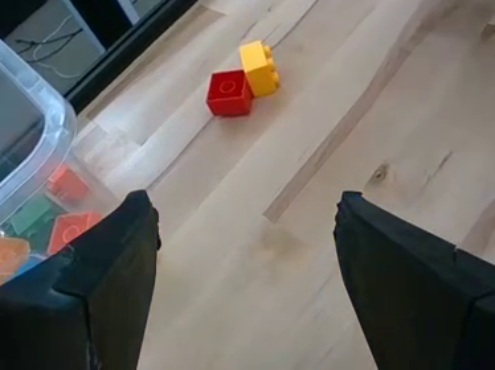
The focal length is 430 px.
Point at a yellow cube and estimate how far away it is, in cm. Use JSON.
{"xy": [258, 68], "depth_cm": 33.7}
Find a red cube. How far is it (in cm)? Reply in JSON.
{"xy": [229, 93], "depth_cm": 34.7}
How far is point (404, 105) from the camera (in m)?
0.309
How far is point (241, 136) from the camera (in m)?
0.344
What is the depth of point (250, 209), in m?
0.303
